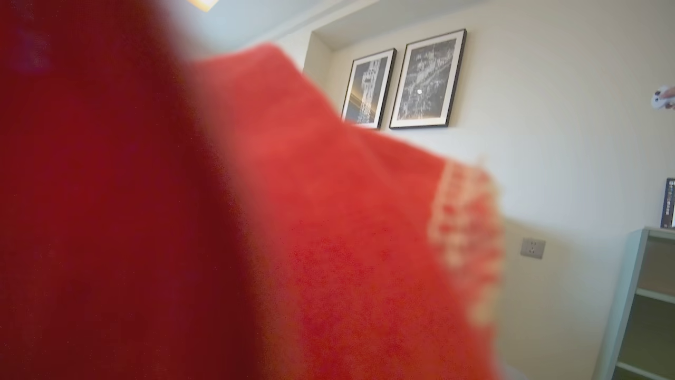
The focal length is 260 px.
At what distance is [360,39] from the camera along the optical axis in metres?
2.037

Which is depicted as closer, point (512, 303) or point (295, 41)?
point (512, 303)

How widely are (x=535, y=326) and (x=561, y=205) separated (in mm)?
518

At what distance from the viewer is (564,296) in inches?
39.81

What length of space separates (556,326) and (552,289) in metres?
0.143

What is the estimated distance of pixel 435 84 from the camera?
5.159 feet

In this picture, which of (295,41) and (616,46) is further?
(295,41)

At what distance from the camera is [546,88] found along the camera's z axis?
3.919 feet

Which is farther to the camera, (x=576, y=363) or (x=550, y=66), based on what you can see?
(x=550, y=66)

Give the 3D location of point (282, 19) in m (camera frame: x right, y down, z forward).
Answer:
(-0.465, -1.480, 2.243)

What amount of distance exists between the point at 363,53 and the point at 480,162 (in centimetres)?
128.3

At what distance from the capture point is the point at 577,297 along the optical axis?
3.230ft

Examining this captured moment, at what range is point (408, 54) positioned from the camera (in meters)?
1.751

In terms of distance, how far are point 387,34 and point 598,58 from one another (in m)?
1.257

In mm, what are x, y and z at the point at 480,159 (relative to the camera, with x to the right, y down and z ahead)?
(735, -152, 1322)

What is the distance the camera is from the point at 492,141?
51.29 inches

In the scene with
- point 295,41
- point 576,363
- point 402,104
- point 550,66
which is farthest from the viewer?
point 295,41

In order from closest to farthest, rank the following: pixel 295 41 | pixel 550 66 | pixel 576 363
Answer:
pixel 576 363, pixel 550 66, pixel 295 41

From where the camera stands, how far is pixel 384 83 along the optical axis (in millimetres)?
1834

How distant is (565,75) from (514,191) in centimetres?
57.6

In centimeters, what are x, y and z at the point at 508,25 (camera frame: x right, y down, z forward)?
(92.5, -87.9, 136.1)

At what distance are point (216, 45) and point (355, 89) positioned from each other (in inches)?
71.19

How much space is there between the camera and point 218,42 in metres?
2.722
